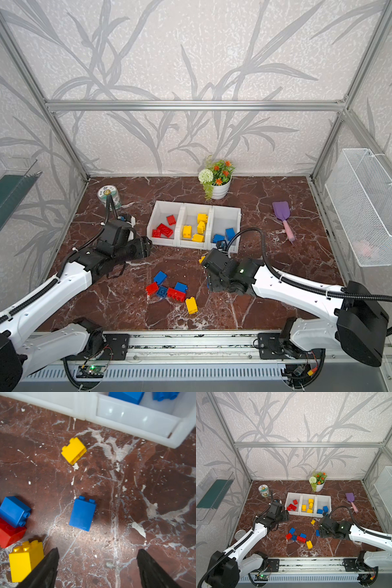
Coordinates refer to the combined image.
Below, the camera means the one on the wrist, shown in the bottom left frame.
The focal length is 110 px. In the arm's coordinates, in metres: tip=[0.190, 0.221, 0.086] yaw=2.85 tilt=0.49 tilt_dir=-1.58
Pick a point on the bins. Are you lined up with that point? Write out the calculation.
Bins: pixel (135, 417)
Spot straight below the gripper: (102, 524)
Gap right in the image ≈ 0.041 m
Gap up in the image ≈ 0.129 m
Image right, in the arm's axes = (cos(yaw), sin(yaw)) = (cos(2.85), sin(2.85)) = (-0.958, 0.287)
Image up, in the arm's axes = (-sin(yaw), cos(yaw)) = (-0.287, -0.958)
Move = gap right * image right + gap up * image up = 0.041 * (-0.958, 0.287) + 0.129 * (-0.287, -0.958) = (-0.076, -0.112) m
Target = tip + move = (0.190, 0.221) + (-0.076, -0.112) = (0.114, 0.109) m
Length of the move = sqrt((-0.076)^2 + (-0.112)^2) = 0.135 m
Lined up (within 0.02 m)? 0.135 >= 0.02, so no
